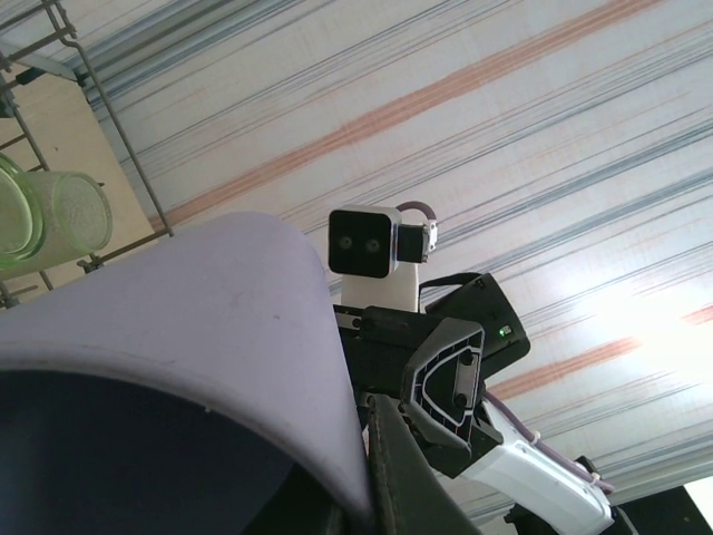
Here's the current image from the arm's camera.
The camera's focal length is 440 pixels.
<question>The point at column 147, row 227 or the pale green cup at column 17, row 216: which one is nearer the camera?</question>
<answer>The pale green cup at column 17, row 216</answer>
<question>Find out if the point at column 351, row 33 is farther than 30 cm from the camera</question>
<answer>Yes</answer>
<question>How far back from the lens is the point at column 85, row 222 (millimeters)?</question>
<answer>Roughly 302 mm</answer>
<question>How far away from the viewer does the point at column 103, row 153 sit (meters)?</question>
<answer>Roughly 0.633 m</answer>
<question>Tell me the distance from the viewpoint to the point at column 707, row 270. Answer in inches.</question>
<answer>Roughly 28.7 in</answer>
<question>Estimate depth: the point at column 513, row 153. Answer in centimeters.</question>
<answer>Roughly 70.6 cm</answer>
